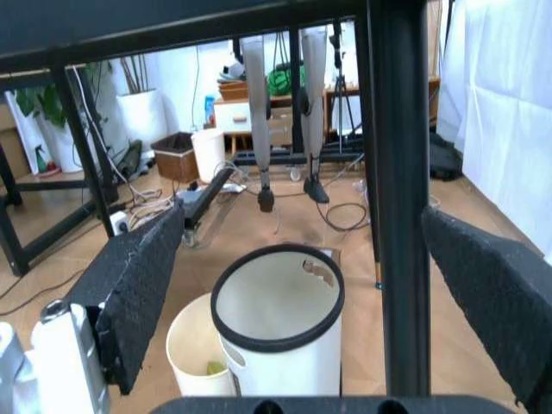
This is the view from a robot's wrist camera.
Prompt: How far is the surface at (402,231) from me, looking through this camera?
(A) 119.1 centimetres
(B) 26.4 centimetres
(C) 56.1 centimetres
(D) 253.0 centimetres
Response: (B) 26.4 centimetres

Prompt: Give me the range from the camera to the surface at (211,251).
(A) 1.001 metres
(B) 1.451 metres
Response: (B) 1.451 metres

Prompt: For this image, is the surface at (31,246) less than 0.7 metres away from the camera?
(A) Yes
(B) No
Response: (B) No

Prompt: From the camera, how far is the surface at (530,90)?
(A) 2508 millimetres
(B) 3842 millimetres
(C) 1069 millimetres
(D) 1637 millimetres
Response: (C) 1069 millimetres

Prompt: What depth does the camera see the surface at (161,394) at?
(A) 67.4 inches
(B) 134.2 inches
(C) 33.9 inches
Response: (C) 33.9 inches

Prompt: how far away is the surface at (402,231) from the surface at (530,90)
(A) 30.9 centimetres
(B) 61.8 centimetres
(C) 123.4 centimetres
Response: (C) 123.4 centimetres

